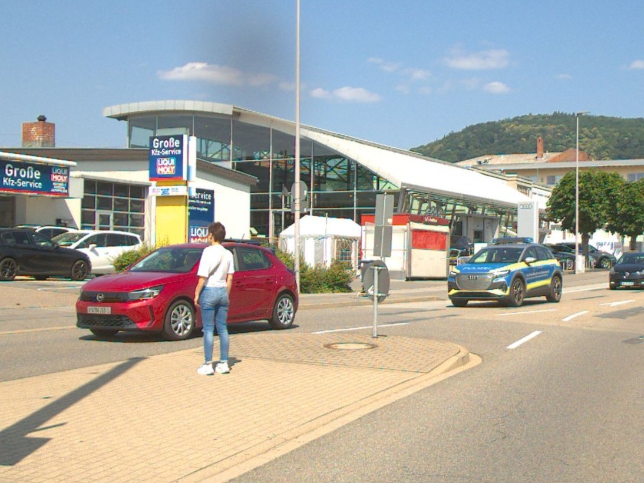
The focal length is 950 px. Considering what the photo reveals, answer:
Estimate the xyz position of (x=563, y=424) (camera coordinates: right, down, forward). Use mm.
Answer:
(2141, 1549, 8261)

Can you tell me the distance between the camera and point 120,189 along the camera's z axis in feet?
158

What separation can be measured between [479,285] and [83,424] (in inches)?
671

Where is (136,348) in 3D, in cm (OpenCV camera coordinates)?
(-255, 142, 1348)

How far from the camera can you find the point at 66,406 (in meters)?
9.07

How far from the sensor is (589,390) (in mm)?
10160

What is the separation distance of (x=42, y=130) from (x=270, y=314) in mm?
26273

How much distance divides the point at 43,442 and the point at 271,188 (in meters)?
52.2

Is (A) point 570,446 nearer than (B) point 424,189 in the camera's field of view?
Yes

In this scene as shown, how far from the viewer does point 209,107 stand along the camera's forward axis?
2406 inches

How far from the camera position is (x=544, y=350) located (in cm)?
1398

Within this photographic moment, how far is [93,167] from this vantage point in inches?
1594

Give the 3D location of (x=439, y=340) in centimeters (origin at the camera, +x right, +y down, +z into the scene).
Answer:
(185, 148, 1487)

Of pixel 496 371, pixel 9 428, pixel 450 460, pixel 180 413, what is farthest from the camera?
pixel 496 371

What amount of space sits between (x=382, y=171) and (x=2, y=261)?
30.3 metres

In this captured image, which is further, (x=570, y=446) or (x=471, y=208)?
(x=471, y=208)

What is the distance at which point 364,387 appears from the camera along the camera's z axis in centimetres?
1010

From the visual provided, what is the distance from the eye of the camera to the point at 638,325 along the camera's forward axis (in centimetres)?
1900

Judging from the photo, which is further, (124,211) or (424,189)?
(424,189)

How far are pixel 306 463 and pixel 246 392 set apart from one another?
2999 millimetres

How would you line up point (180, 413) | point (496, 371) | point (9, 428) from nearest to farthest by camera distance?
point (9, 428), point (180, 413), point (496, 371)

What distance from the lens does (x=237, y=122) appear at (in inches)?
2406

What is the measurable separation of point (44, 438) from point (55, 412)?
1108 millimetres
